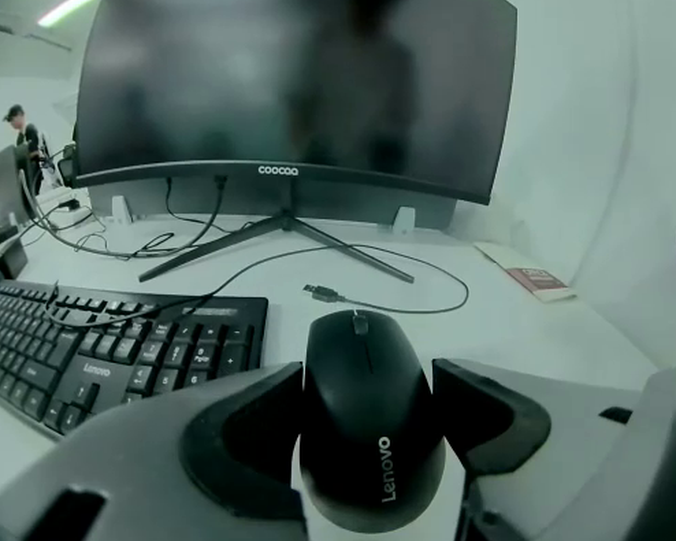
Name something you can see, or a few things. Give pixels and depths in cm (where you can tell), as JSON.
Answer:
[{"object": "black Lenovo mouse", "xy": [368, 415], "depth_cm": 8.3}, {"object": "keyboard", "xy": [93, 347]}]

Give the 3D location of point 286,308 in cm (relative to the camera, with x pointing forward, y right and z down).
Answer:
(19.0, -4.8, 3.5)

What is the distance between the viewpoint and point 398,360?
3.94 inches

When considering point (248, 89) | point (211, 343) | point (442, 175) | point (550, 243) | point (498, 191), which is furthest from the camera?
point (498, 191)

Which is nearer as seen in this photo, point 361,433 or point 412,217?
point 361,433

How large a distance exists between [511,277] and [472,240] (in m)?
0.141

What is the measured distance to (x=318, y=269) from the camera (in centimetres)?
25.0

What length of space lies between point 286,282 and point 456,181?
10.02 inches

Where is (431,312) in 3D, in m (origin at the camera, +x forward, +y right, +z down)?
(0.202, 0.098, 0.046)

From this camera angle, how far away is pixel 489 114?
193 mm

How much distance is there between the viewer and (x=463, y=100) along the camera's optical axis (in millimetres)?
184

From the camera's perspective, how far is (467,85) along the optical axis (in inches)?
6.85

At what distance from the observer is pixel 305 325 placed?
0.177 m

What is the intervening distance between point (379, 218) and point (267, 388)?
1.143 ft

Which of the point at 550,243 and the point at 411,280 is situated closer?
the point at 411,280

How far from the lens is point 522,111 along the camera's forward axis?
13.02 inches

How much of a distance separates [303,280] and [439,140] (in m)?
0.238

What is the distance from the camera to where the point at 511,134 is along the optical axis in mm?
383
